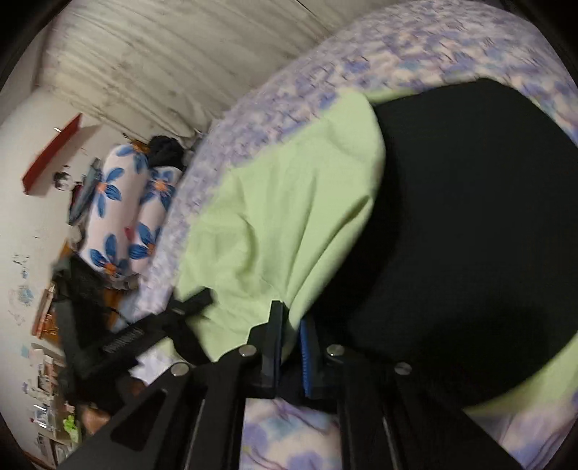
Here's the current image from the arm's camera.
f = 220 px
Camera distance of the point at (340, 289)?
~14.8 cm
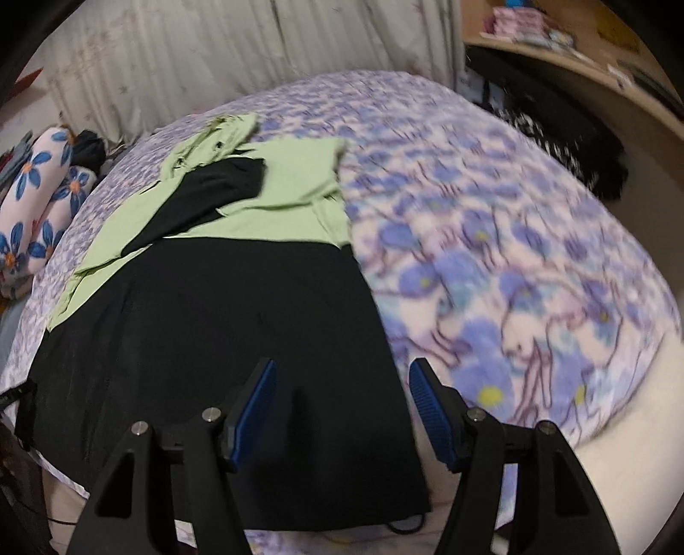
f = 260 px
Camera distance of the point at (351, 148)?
~41.1 cm
